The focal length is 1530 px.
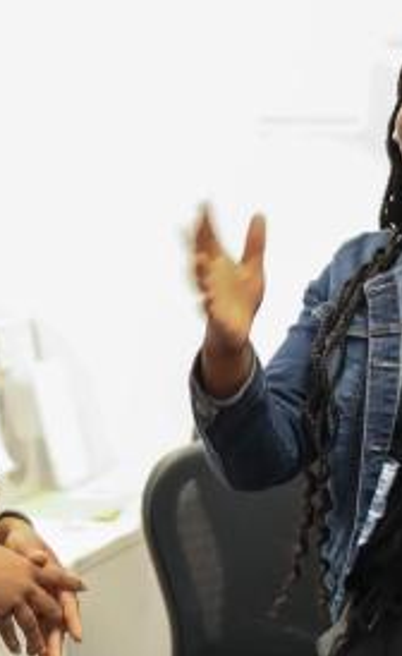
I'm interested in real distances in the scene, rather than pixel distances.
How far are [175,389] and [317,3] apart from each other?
2.38 ft

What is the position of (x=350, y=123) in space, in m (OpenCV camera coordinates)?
(0.25, -0.34, 2.61)

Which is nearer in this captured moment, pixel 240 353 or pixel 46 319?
pixel 240 353

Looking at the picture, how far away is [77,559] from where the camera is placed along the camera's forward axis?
2460mm

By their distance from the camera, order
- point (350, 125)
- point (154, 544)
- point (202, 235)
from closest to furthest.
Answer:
point (202, 235), point (154, 544), point (350, 125)

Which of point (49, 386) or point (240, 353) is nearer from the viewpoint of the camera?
point (240, 353)

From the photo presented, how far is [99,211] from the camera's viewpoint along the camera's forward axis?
284cm

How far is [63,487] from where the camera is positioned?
2889mm

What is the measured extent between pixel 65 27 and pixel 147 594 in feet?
3.41

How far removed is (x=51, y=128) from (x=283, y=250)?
20.1 inches

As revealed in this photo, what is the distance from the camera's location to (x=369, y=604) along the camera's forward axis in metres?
1.47

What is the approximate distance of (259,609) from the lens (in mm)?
2084

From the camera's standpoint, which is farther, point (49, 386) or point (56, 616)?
point (49, 386)

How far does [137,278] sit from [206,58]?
412 mm

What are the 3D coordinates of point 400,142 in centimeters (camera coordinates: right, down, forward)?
(19, -18, 151)

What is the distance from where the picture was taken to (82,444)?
2929 millimetres

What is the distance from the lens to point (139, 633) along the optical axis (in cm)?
271

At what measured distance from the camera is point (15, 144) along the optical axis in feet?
9.41

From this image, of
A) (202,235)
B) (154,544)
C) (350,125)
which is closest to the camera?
(202,235)

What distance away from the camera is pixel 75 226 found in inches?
113

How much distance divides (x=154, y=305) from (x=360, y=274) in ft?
4.14

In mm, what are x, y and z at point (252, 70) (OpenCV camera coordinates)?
(87, -438, 2679)

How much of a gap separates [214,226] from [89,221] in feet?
4.78
